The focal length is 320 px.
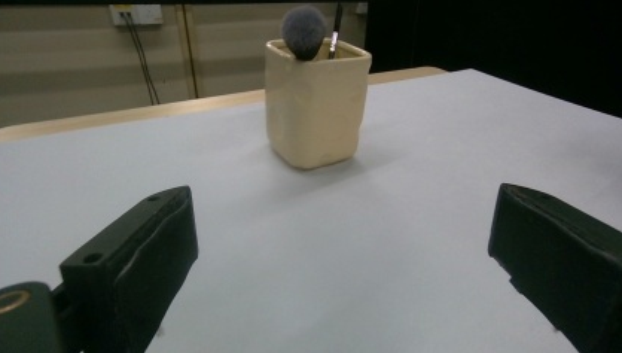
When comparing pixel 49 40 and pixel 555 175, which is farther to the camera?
pixel 49 40

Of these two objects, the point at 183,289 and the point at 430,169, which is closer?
the point at 183,289

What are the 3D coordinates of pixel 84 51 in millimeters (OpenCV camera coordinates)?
(-825, -455, 1166)

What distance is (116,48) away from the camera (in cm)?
121.6

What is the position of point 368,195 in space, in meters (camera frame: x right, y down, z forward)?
(0.053, 0.018, 0.298)

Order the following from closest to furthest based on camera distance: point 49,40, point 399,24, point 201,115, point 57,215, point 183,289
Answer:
1. point 183,289
2. point 57,215
3. point 201,115
4. point 49,40
5. point 399,24

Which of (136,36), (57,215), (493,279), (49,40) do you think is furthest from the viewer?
(136,36)

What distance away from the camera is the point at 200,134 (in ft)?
1.229

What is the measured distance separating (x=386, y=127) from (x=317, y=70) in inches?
7.24

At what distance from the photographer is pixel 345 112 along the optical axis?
30.1 centimetres

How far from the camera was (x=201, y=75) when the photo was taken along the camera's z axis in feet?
4.815

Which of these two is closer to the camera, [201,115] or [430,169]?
[430,169]

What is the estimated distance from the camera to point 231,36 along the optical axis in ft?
4.759

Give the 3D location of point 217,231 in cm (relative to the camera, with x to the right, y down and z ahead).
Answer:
(-7.2, 4.3, 25.0)

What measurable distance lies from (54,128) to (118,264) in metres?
0.468

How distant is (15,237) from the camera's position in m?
0.235

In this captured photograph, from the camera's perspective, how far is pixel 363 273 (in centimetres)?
22.5

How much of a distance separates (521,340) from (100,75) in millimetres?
1479

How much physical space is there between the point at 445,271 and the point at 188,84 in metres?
1.456

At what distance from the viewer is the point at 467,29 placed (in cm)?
119.2

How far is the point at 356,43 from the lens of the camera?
72.55 inches

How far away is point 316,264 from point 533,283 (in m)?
0.164
